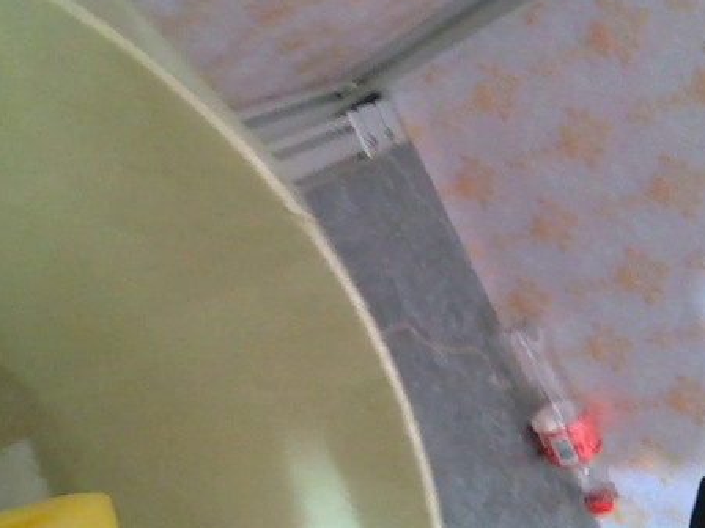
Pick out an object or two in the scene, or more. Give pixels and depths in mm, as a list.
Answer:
- red-labelled bottle (562, 431): 630 mm

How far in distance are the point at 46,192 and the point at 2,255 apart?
4.7cm

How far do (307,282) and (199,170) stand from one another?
35 millimetres

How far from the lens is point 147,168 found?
0.146m

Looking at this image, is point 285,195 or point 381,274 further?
point 381,274

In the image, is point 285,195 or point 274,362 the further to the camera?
point 274,362

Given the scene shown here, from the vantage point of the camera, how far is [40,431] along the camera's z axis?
26.2 centimetres

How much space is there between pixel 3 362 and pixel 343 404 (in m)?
0.171

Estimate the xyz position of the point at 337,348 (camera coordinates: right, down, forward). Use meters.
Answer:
(-0.003, 0.020, 0.150)

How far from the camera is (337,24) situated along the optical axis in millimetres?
451

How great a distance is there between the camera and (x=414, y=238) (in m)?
0.620

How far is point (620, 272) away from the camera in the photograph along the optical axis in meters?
0.585

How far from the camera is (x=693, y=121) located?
0.493 meters

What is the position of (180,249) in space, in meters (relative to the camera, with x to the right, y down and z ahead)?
(-0.044, -0.004, 0.164)

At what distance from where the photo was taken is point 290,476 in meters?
0.175

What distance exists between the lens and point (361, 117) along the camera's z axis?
0.632 metres

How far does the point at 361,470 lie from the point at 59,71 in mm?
113
